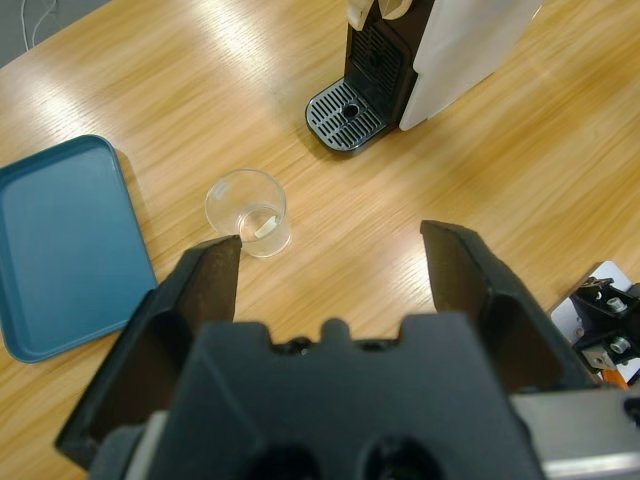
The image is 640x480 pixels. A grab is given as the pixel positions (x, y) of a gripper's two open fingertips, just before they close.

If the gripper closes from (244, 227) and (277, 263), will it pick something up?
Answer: No

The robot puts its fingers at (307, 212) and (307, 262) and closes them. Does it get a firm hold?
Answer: No

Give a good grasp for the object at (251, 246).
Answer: [[254, 221], [284, 253]]

